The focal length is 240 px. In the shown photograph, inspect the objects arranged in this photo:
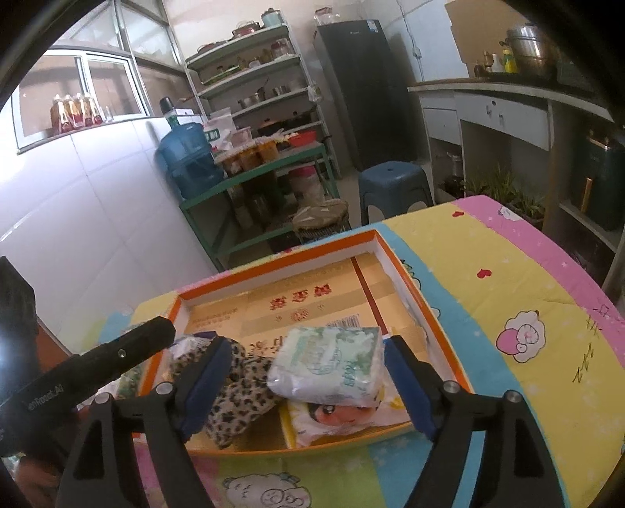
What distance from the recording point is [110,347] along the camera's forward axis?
0.089 meters

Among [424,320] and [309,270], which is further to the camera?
[309,270]

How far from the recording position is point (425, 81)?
0.770 m

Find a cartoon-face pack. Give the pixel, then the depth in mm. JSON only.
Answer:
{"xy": [344, 418], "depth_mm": 139}

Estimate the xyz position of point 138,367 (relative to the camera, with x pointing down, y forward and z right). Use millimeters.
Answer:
(108, 205, -194)

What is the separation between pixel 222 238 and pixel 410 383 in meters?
1.637

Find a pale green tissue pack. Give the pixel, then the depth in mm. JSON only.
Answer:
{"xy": [332, 364], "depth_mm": 145}

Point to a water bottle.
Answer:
(188, 160)

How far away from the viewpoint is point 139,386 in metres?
0.191

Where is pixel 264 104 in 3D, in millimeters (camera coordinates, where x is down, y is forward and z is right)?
(-1496, 1721, -401)

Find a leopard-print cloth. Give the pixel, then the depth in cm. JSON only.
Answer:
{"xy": [238, 395], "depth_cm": 15.9}

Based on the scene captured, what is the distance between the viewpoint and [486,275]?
0.694ft

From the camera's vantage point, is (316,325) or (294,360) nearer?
(294,360)

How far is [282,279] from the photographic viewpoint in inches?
12.56

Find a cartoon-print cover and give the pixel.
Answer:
(527, 324)

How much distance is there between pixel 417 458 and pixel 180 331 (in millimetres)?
315

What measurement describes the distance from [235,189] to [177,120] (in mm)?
936

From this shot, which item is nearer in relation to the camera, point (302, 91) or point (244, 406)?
point (244, 406)

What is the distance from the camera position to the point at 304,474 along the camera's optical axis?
131 millimetres

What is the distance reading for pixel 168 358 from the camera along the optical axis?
252 mm

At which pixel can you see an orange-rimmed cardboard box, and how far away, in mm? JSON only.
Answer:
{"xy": [274, 269], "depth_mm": 312}

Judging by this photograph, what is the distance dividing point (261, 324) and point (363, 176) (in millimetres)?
925

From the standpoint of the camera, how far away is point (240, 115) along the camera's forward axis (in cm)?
180.8
